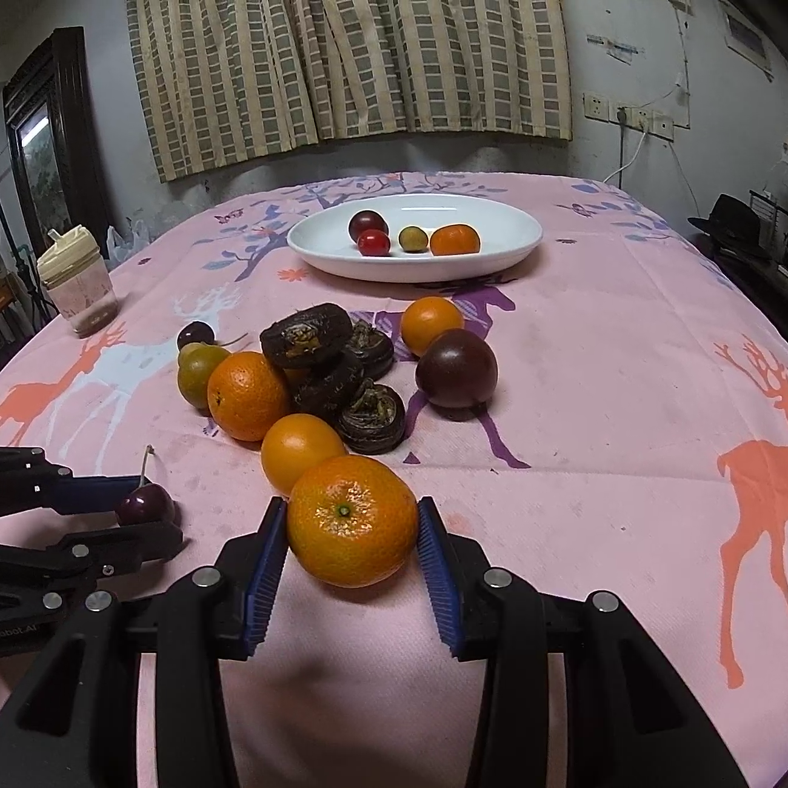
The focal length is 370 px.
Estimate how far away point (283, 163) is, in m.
1.074
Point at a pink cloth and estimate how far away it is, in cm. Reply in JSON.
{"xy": [591, 477], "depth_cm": 13.9}
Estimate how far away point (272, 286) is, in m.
0.329
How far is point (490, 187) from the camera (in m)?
0.535
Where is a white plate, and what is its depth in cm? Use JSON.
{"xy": [510, 233], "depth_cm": 33.9}
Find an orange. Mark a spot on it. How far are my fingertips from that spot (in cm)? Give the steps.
Where the fingertips would meet: pixel (356, 516), depth ≈ 12.9 cm
Orange: pixel (352, 515), depth ≈ 10.4 cm
Forward = object depth − fingertip depth = 10.4 − 12.9 = -2.5 cm
Right of the fingertips ≈ -0.1 cm
Down from the fingertips ≈ -0.7 cm
Total distance = √(forward² + right² + down²) = √((-2.5)² + (-0.1)² + (-0.7)²) = 2.6 cm
